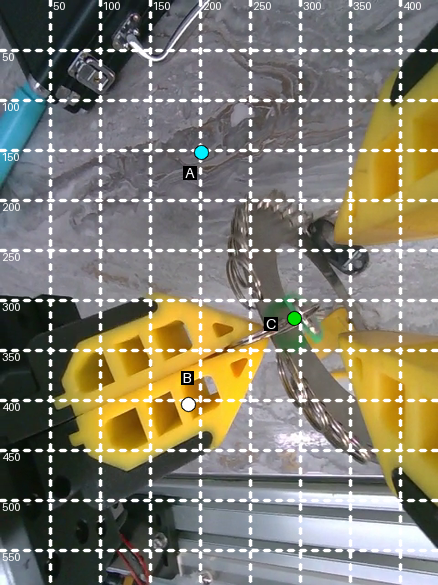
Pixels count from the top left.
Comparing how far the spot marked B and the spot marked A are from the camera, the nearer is the spot marked B.
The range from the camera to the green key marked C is 12 cm.
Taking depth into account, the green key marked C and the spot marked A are 24 cm apart.
